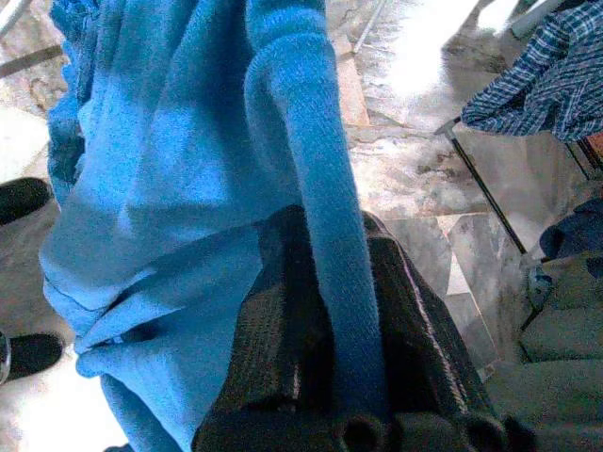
Prompt: I'd like the distance from the camera to the spot at (444, 353).
Options: 5.7 cm | 11.9 cm | 2.7 cm | 1.3 cm
Response: 5.7 cm

Prompt: So how far is the spot at (444, 353) from the spot at (51, 82)?
Options: 95.8 cm | 45.5 cm | 201.9 cm
Response: 95.8 cm

Prompt: Is the spot at (51, 82) more distant from the camera than 53 cm?
Options: Yes | No
Response: Yes

Prompt: Compute the norm of the vector from the spot at (387, 132) to the spot at (137, 280).
Options: 110.0 cm | 66.3 cm
Response: 110.0 cm

Prompt: Compute the depth of the spot at (580, 94) in camera coordinates.
Options: 121.9 cm | 66.4 cm | 223.9 cm
Response: 66.4 cm

Prompt: Work out which of the spot at (18, 213) and the spot at (394, 119) is closer to the camera.
Options: the spot at (18, 213) | the spot at (394, 119)
Response: the spot at (18, 213)

Prompt: I want to know how far the spot at (387, 132) is from the camera.
Options: 204.8 cm | 366.2 cm | 114.5 cm | 654.9 cm
Response: 114.5 cm

